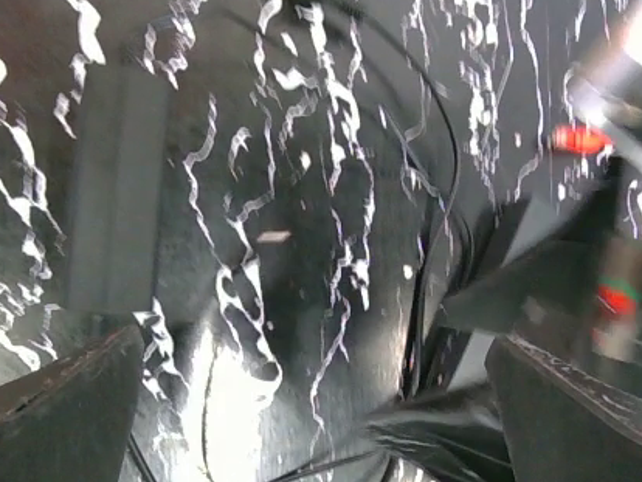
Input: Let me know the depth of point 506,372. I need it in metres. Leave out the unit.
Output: 0.139
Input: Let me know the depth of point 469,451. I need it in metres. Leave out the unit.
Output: 0.213
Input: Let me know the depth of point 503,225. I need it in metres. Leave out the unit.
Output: 0.391
